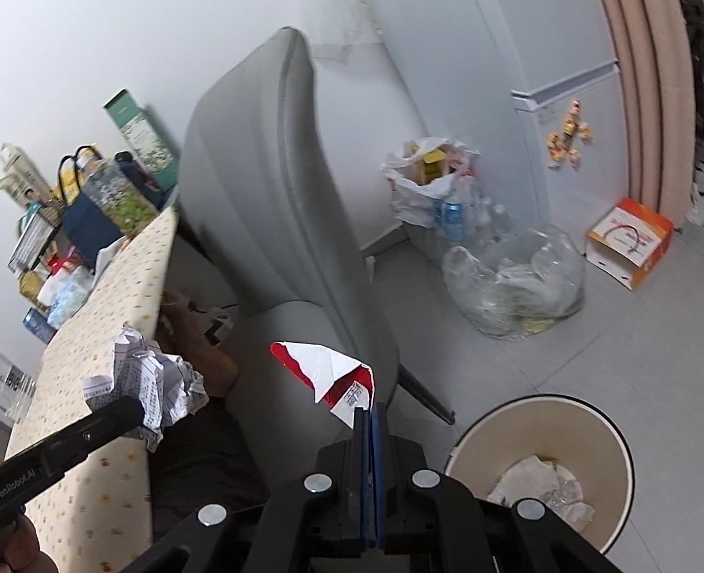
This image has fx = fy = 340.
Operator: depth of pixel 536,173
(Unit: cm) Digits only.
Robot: 71.8
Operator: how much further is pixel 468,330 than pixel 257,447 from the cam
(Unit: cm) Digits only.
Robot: 46.5
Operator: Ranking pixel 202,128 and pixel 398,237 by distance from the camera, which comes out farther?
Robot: pixel 398,237
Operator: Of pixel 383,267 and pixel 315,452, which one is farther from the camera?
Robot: pixel 383,267
